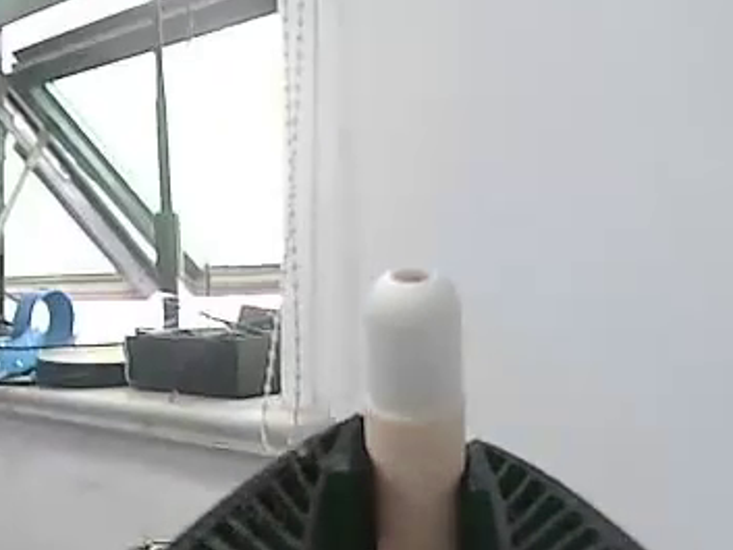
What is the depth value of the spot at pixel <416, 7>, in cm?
66.9 centimeters
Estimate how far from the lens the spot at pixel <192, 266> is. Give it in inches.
41.4 inches
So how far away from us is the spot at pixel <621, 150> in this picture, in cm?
54.5 centimeters
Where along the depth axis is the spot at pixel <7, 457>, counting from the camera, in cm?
115.8 centimeters
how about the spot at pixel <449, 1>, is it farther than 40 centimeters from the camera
yes
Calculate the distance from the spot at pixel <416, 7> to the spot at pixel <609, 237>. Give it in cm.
23.4 centimeters
